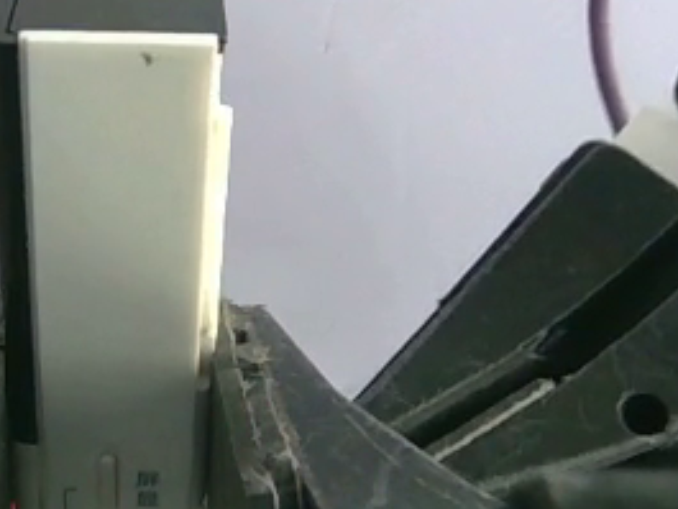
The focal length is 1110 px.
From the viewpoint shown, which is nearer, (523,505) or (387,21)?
(523,505)

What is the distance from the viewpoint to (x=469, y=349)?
0.208m

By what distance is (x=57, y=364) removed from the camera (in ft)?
0.381

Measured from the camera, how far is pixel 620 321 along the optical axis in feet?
0.720

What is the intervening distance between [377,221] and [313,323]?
0.089m

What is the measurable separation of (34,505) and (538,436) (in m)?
0.096

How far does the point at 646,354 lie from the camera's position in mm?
208

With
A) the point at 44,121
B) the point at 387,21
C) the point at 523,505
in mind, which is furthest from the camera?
the point at 387,21

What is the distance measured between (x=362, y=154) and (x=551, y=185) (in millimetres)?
577

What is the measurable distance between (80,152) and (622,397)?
0.429 ft

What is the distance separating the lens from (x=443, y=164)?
80.7cm

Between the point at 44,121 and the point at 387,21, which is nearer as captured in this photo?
the point at 44,121

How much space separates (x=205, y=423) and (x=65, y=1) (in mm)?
51

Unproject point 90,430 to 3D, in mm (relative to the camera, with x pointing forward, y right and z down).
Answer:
(123, -28, 20)

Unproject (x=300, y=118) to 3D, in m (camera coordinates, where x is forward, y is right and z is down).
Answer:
(0.800, -0.029, -0.098)

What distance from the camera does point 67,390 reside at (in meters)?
0.119

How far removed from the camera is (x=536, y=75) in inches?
31.37

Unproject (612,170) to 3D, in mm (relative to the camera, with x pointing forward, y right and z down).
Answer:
(229, 53, -17)

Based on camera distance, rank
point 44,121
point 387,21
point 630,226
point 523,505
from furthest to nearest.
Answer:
1. point 387,21
2. point 630,226
3. point 44,121
4. point 523,505

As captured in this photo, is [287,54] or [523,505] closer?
[523,505]

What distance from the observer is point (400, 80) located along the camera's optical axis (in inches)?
31.35

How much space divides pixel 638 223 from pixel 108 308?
0.451 feet

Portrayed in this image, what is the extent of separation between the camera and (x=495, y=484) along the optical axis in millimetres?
189
